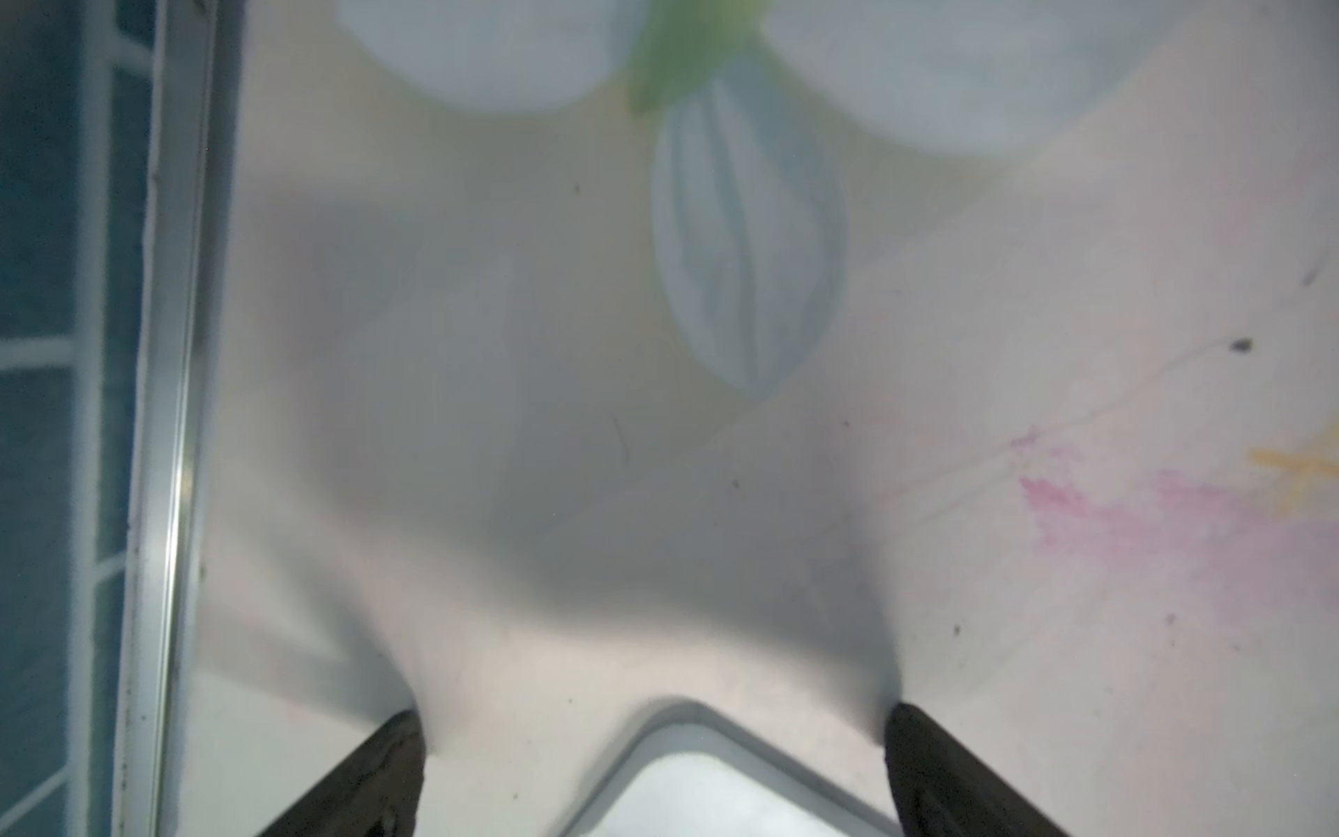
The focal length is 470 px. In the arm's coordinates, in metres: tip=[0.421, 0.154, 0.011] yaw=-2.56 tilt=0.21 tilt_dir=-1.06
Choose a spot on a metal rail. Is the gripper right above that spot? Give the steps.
Metal rail: pixel (164, 435)
Going straight down, the gripper lands at: (655, 711)
Error right in the picture ≈ -0.081 m
Error up in the picture ≈ 0.056 m
Picture right, in the arm's axes = (cos(yaw), sin(yaw)) = (cos(-2.56), sin(-2.56)) = (-0.836, -0.549)
Picture up, in the arm's axes = (-sin(yaw), cos(yaw)) = (0.549, -0.836)
Move = error right × picture right + error up × picture up = -0.081 × (-0.836, -0.549) + 0.056 × (0.549, -0.836) = (0.098, -0.002) m
Target = tip + move = (0.421, 0.154) + (0.098, -0.002) = (0.519, 0.152) m
Length of the move = √(0.098² + (-0.002)²) = 0.098 m
Lined up (within 0.02 m)? 0.098 ≥ 0.02, so no
